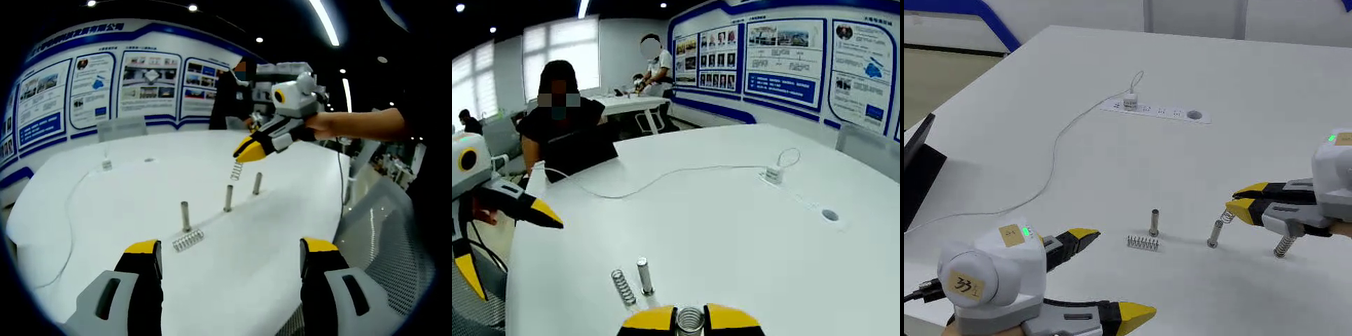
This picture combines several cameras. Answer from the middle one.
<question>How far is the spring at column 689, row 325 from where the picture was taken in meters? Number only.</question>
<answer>0.097</answer>
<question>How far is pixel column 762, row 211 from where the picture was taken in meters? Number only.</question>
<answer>0.384</answer>
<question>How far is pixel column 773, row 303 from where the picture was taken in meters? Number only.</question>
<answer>0.203</answer>
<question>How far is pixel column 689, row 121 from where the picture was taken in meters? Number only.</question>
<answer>4.349</answer>
